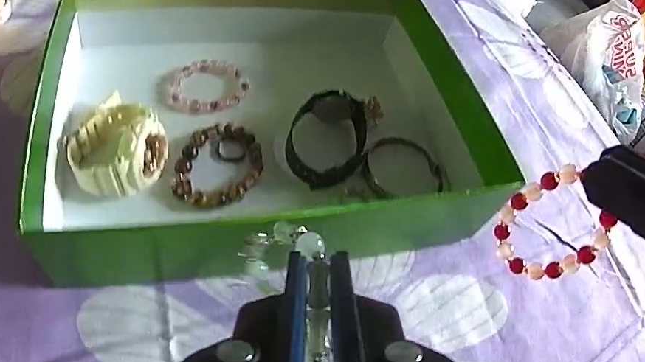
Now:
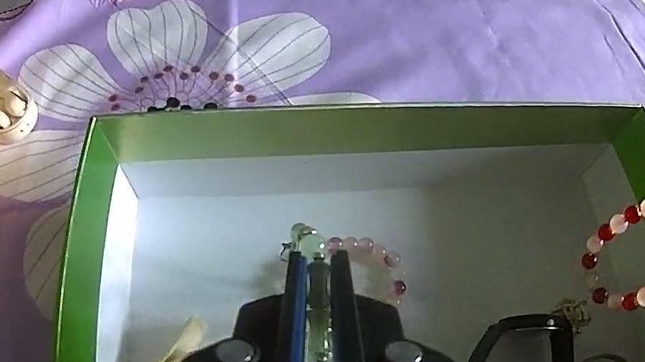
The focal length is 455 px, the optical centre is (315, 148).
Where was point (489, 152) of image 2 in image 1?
[302, 13]
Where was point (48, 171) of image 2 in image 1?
[19, 38]
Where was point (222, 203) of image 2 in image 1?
[135, 47]
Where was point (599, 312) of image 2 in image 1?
[395, 118]
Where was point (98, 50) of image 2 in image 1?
out of view
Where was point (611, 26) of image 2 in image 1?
out of view
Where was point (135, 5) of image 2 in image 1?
out of view
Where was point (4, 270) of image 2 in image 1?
out of view
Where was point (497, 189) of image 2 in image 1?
[315, 45]
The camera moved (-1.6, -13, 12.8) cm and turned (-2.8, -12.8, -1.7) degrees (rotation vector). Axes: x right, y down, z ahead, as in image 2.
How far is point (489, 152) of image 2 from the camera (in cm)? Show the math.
Same point in image 1: (302, 13)
Lens distortion: too large to triangulate
Depth ≈ 21.9 cm
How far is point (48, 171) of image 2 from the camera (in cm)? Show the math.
Same point in image 1: (19, 38)
Lens distortion: too large to triangulate
Depth ≈ 23.3 cm
